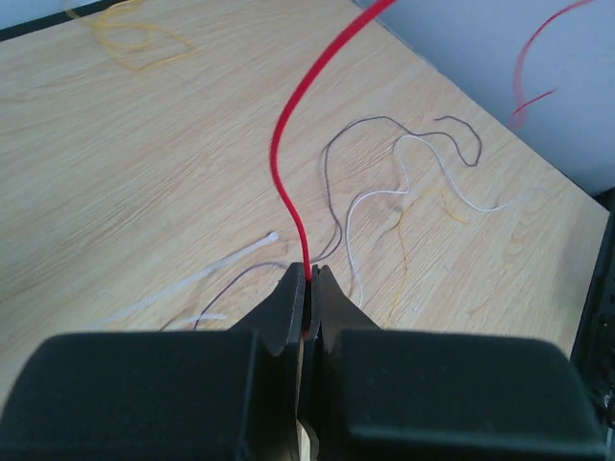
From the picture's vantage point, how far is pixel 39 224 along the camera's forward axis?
0.323 meters

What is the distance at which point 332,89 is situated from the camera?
1.720ft

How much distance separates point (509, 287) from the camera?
1.519 ft

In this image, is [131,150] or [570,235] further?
[570,235]

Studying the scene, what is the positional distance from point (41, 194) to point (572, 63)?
2.381ft

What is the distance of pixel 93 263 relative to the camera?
0.322 m

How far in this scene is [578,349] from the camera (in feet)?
1.489

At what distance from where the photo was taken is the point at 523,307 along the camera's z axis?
455 millimetres

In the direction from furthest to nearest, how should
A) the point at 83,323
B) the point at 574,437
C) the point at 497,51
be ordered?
the point at 497,51 → the point at 83,323 → the point at 574,437

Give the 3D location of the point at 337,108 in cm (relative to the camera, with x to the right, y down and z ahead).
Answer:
(4.0, -16.8, 51.0)

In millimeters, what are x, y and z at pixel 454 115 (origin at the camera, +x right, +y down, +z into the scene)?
(230, -182, 589)

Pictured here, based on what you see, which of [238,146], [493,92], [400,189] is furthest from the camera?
[493,92]

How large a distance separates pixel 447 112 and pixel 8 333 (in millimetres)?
600

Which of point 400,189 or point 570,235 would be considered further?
point 570,235

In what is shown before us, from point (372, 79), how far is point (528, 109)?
303mm

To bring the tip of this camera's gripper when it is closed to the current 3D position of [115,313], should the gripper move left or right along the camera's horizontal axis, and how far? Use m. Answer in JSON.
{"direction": "left", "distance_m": 0.153}

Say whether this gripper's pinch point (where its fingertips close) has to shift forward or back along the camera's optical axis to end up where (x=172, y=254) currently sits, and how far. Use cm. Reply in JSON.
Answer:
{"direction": "forward", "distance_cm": 19.9}

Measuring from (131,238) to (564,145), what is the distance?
707mm

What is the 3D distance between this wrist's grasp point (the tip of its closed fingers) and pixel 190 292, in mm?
217

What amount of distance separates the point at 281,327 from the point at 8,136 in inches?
15.65

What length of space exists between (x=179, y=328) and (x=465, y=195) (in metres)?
0.401

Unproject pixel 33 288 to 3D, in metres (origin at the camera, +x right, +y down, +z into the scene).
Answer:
(-0.221, 0.046, 0.299)

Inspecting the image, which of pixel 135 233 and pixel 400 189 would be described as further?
pixel 400 189

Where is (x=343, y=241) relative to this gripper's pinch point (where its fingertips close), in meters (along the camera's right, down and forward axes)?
(0.045, -0.007, 0.266)

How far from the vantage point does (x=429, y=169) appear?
0.514 meters

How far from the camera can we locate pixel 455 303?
42.6 centimetres

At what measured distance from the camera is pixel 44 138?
0.359 meters
